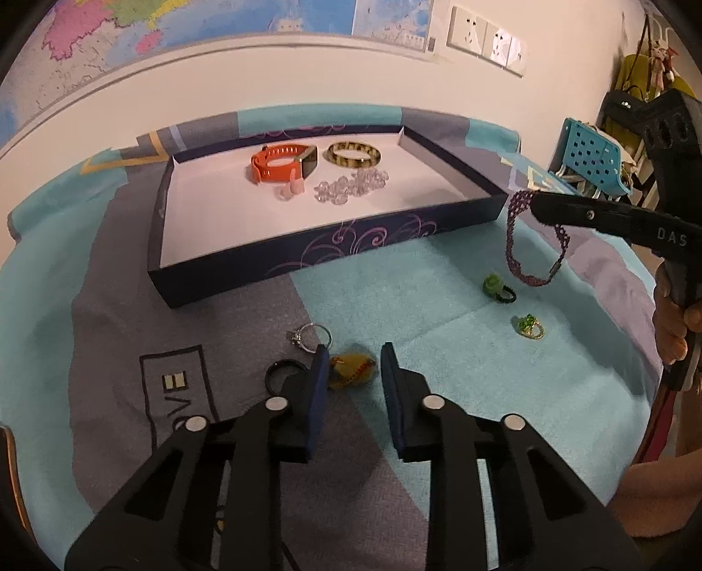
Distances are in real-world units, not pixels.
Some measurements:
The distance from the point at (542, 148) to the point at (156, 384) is 38 inches.
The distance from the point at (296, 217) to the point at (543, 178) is 18 inches.
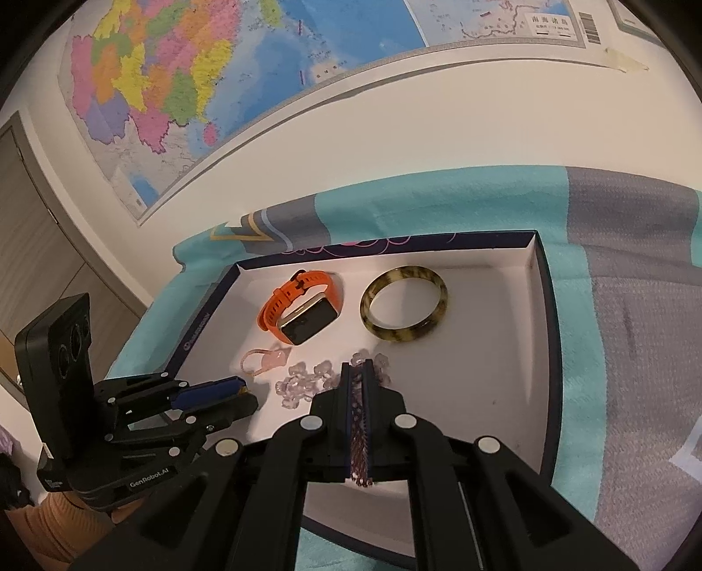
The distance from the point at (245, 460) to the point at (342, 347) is 5 inches.
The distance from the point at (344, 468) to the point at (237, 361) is 7 inches.
